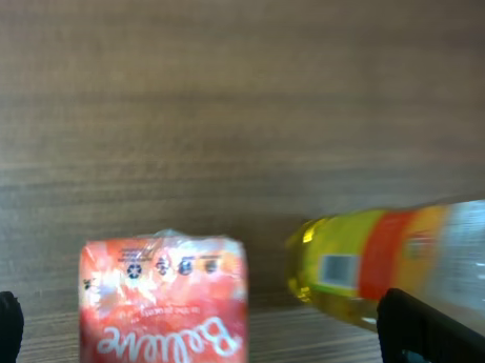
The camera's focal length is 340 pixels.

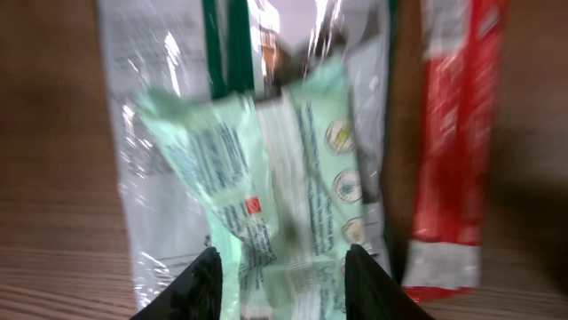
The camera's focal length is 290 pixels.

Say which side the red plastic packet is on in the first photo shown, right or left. left
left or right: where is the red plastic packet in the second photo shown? right
